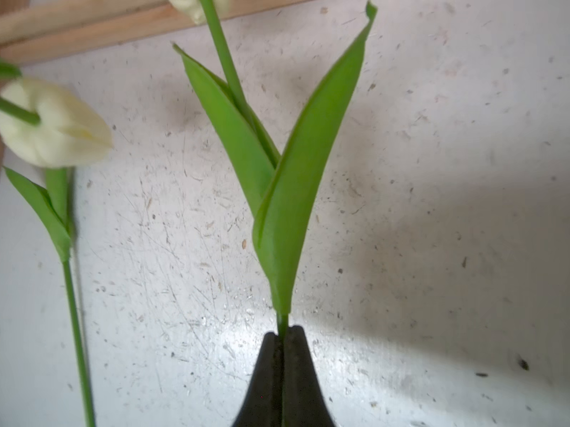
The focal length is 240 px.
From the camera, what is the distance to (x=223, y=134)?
98 millimetres

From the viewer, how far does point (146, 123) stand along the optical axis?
8.18 inches

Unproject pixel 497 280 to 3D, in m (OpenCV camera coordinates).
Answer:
(0.114, 0.033, 0.131)

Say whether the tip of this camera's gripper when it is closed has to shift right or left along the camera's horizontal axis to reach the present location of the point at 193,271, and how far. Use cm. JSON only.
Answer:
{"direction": "left", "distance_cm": 6.9}

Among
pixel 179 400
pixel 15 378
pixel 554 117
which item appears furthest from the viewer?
pixel 15 378

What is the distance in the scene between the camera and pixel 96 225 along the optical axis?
0.706 feet

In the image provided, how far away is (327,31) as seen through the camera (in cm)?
16.8

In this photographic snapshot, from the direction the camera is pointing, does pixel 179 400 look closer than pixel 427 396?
No

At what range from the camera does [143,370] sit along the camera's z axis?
18.8 centimetres

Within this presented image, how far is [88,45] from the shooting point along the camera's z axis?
22.8 cm

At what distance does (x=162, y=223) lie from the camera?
0.637ft

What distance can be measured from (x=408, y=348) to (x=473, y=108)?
13.5 cm

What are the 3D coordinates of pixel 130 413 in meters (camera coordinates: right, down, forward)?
(-0.122, 0.147, 0.188)

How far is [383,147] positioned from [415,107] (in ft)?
0.095

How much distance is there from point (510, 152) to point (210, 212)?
0.623ft

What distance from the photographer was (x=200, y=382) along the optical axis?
0.570ft

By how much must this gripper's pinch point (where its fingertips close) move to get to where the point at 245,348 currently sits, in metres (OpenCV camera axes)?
(-0.025, 0.038, 0.070)

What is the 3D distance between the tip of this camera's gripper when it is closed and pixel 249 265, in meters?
0.079

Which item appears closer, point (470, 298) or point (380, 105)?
point (470, 298)

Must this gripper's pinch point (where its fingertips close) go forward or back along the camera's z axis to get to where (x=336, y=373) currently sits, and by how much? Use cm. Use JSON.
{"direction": "forward", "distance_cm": 5.3}

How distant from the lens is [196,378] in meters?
0.175

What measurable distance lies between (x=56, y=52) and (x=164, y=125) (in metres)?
0.166

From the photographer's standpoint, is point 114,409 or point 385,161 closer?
point 385,161

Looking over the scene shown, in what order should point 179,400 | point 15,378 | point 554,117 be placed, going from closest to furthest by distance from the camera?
point 554,117 < point 179,400 < point 15,378

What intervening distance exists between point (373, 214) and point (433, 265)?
1.64 inches

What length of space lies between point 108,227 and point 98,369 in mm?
111

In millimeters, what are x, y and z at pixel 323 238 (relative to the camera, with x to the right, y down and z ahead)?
(25, 15, 158)
